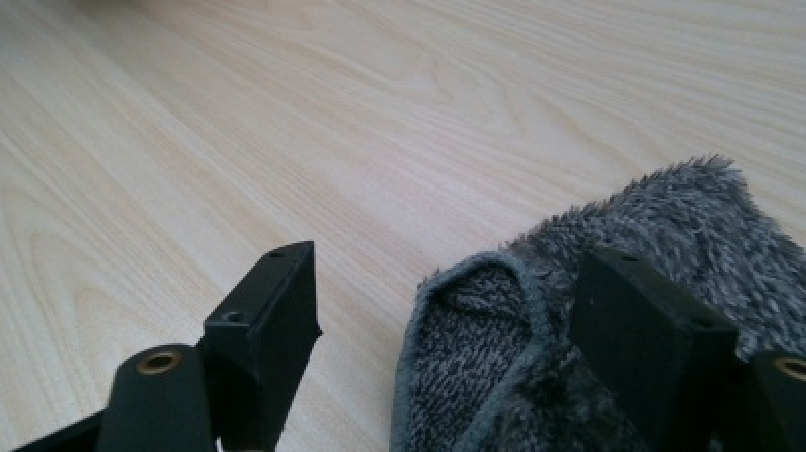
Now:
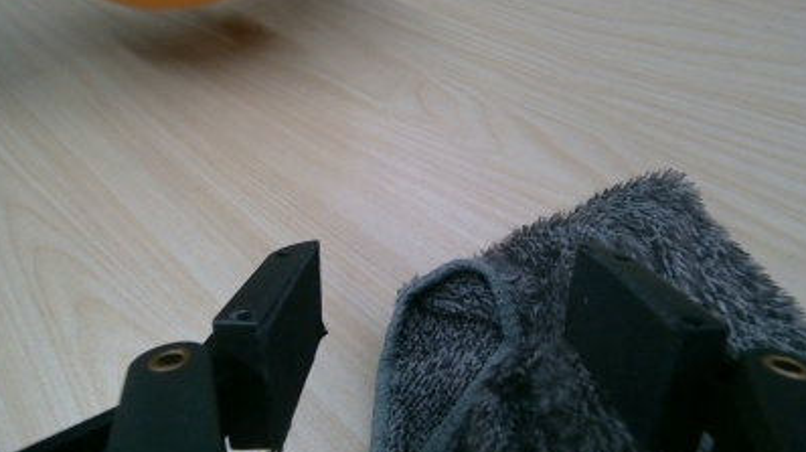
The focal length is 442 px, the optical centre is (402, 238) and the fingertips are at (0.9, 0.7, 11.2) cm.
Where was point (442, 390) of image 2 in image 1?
[466, 392]
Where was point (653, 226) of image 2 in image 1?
[698, 217]
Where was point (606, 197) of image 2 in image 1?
[645, 185]
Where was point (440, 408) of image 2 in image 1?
[463, 412]
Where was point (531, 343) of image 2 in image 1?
[563, 343]
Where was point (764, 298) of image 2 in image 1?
out of view
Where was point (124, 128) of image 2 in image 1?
[125, 110]
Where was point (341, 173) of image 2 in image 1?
[353, 157]
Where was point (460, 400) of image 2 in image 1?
[486, 403]
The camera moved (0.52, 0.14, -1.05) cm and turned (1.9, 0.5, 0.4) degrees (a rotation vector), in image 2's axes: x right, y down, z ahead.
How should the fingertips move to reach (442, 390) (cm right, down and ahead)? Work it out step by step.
Match in image 1: (466, 392)
Lens distortion: small
Without the rotation = (466, 392) rotated by (-1.9, -0.5, -0.4) degrees = (464, 408)
Parallax in x = 464 - 442 = 22 px
Pixels from centre = 464 - 402 = 62 px
Depth = (focal length * move right - pixels from centre * move ahead) / parallax = (442 * 0.52 - 62 * (-1.05)) / 22 = (229.84 - (-65.1)) / 22 = 294.94 / 22 = 13.4 cm
Right of the camera = (x - centre x) * depth / focal length = (442 - 402) * 13.4 / 442 = 1.2 cm
Down from the camera = (y - centre y) * depth / focal length = (390 - 238) * 13.4 / 442 = 4.6 cm
Offset = (right, down, depth) - fingertips = (1.2, 4.6, 13.4) - (0.9, 0.7, 11.2) = (0.3, 3.9, 2.2) cm
Between the fingers? no
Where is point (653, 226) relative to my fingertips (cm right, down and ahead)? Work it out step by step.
Match in image 1: (698, 217)
Lens distortion: small
Without the rotation = (698, 217) rotated by (-1.9, -0.5, -0.4) degrees = (692, 230)
Parallax in x = 692 - 653 = 39 px
Pixels from centre = 692 - 402 = 290 px
Depth = (focal length * move right - pixels from centre * move ahead) / parallax = (442 * 0.52 - 290 * (-1.05)) / 39 = (229.84 - (-304.5)) / 39 = 534.34 / 39 = 13.7 cm
Right of the camera = (x - centre x) * depth / focal length = (653 - 402) * 13.7 / 442 = 7.8 cm
Down from the camera = (y - centre y) * depth / focal length = (226 - 238) * 13.7 / 442 = -0.4 cm
Offset = (right, down, depth) - fingertips = (7.8, -0.4, 13.7) - (0.9, 0.7, 11.2) = (6.9, -1.1, 2.5) cm
Between the fingers? no
